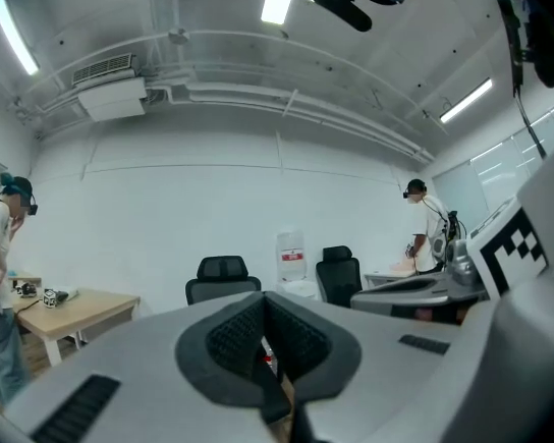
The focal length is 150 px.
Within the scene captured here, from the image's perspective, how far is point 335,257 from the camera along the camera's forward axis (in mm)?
1592

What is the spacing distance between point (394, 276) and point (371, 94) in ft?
9.405

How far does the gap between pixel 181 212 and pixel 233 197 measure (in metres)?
0.536

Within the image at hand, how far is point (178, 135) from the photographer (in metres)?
1.466

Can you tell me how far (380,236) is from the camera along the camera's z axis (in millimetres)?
2015

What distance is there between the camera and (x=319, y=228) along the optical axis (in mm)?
1719

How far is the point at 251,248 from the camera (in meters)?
1.442

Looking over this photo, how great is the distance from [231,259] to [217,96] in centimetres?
160.8

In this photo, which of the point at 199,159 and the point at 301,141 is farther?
the point at 301,141

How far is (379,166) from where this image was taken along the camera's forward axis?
2.412 meters

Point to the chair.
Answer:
(223,276)

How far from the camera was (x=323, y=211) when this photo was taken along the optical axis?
178.5 cm

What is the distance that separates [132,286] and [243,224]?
4.066 ft

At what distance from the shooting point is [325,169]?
195.5cm

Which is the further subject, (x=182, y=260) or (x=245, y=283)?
(x=182, y=260)

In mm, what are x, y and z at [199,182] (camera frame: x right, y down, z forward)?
(-791, -398, 1423)

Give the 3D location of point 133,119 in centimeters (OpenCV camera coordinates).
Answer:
(-188.6, -138.3, 131.6)

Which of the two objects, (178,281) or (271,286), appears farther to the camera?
(271,286)
